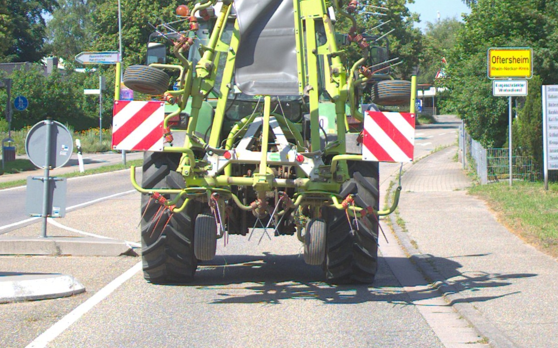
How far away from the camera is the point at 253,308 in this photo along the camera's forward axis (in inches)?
538

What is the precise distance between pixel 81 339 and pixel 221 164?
2.32m

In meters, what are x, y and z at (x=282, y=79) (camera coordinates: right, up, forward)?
(0.03, 0.76, 12.60)

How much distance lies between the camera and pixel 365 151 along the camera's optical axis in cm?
1442

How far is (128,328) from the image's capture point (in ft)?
40.1

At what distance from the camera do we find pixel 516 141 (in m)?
40.8

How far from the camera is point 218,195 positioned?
1308cm

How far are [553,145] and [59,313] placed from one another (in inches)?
953

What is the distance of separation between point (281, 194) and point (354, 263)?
1703 mm

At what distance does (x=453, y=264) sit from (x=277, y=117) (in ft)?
15.2

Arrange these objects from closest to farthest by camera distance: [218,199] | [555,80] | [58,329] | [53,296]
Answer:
[58,329] < [218,199] < [53,296] < [555,80]

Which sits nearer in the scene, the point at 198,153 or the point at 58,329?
the point at 58,329

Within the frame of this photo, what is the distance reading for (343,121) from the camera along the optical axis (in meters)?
14.6

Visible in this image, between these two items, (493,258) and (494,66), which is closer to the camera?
(493,258)

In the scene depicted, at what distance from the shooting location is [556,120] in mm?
35753

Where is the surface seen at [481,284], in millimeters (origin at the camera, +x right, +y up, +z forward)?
(2010, -1091, 15482)

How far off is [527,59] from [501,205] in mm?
6409

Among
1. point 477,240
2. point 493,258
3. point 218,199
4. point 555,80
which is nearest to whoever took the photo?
point 218,199

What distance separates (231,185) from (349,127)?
1.11m

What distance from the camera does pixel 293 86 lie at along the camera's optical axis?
496 inches

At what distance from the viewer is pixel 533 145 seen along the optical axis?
36068 mm

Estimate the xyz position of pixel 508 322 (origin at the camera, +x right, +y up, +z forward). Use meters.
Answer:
(1.83, -1.18, 12.46)

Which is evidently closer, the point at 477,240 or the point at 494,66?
the point at 477,240
